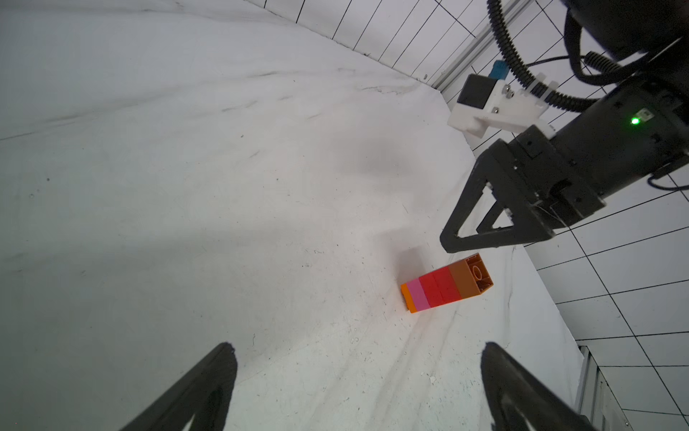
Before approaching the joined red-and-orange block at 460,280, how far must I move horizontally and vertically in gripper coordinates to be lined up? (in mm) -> right 97; down 64
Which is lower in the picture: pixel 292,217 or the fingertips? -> the fingertips
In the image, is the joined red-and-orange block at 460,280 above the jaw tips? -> yes
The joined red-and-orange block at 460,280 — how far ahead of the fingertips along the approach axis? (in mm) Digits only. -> 114
